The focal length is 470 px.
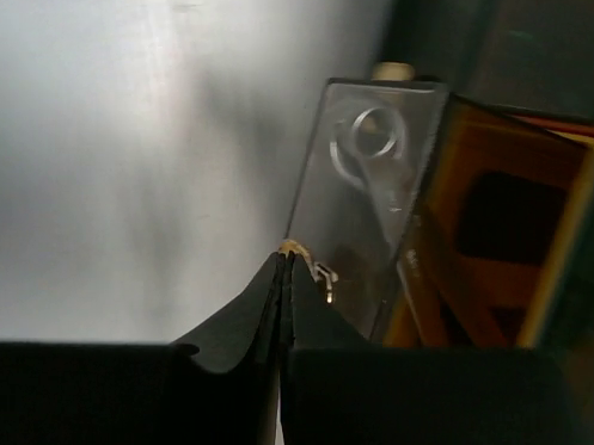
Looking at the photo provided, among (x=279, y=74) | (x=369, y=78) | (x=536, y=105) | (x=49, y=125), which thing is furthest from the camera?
(x=369, y=78)

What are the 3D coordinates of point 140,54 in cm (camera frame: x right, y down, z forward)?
(-7.7, -8.3, 22.8)

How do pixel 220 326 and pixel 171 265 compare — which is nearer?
pixel 220 326

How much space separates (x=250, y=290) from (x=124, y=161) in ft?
0.529

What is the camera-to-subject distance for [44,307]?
0.806 ft

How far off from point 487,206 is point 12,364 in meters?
0.224

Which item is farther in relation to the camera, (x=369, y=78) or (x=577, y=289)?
(x=369, y=78)

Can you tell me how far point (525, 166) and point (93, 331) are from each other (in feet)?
0.773

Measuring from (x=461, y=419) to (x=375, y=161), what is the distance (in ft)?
0.460

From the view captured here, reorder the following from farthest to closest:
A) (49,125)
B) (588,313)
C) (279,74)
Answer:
(279,74) → (49,125) → (588,313)

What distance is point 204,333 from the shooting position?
0.085 meters

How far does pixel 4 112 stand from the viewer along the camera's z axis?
21.1 cm

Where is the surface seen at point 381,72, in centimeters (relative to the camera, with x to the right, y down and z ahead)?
(4.6, -8.2, 25.1)

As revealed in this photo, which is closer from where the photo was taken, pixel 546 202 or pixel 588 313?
pixel 588 313

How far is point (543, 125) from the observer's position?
0.589 feet

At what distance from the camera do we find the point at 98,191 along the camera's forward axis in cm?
23.9

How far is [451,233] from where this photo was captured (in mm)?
236

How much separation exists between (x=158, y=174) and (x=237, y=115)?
0.054 meters

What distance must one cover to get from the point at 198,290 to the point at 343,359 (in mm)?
259

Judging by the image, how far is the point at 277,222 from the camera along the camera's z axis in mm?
291

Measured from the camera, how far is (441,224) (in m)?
0.234

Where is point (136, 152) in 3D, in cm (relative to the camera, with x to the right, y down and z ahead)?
(-8.3, -3.6, 24.2)

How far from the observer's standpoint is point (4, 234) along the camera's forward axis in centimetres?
22.7
